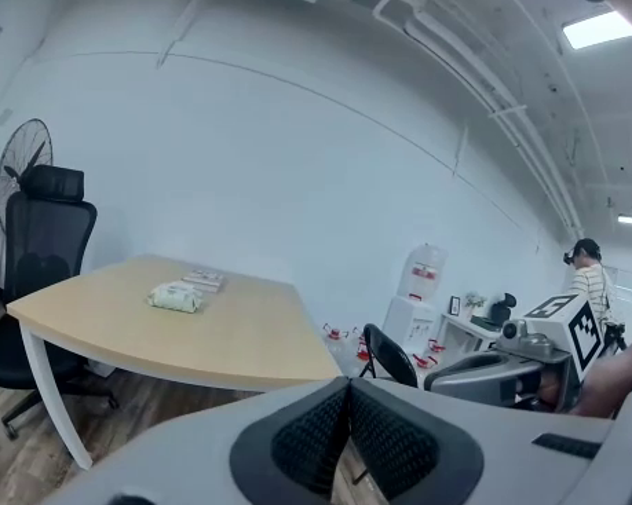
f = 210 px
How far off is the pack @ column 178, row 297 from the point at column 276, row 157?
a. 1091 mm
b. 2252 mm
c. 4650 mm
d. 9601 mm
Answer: a.
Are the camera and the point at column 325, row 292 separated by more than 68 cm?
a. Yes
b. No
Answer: a.
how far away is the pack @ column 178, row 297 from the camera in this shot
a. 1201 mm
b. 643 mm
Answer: b.
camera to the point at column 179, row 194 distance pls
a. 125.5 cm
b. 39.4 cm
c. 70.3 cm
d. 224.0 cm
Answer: a.
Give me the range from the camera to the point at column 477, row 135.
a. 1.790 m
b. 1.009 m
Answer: a.
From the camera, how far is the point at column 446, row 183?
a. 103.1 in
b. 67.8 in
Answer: b.
